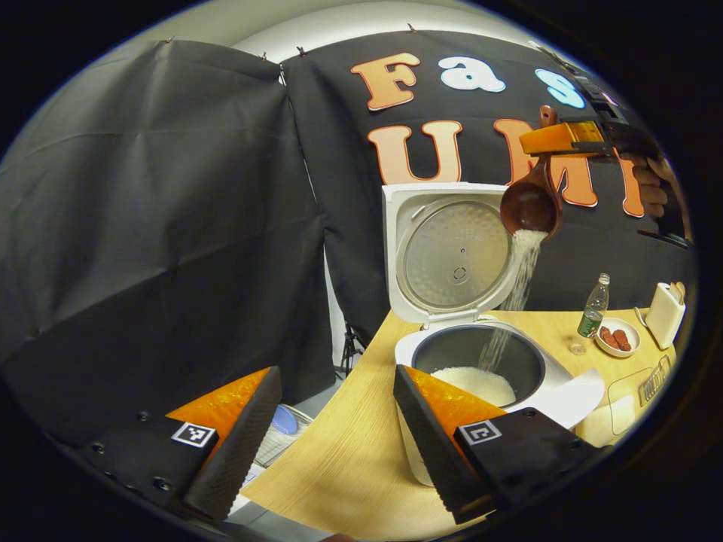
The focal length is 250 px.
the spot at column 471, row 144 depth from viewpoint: 61.3 cm.
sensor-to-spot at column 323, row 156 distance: 87.2 cm.
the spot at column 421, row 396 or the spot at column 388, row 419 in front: The spot at column 421, row 396.
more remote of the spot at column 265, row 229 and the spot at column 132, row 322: The spot at column 265, row 229.
